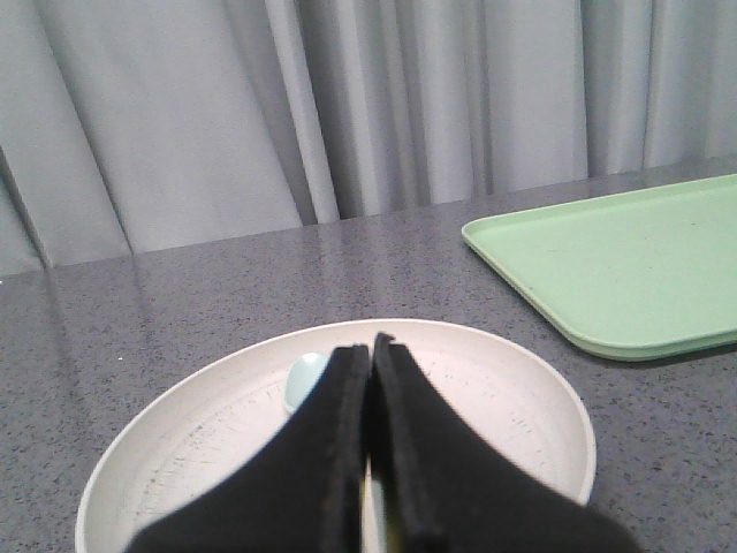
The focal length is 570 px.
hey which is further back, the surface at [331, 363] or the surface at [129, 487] The surface at [129, 487].
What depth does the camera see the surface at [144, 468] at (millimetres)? 250 mm.
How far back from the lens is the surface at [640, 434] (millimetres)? 248 mm.
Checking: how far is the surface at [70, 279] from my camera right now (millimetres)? 579 mm.
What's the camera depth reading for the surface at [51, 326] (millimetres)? 465 mm.
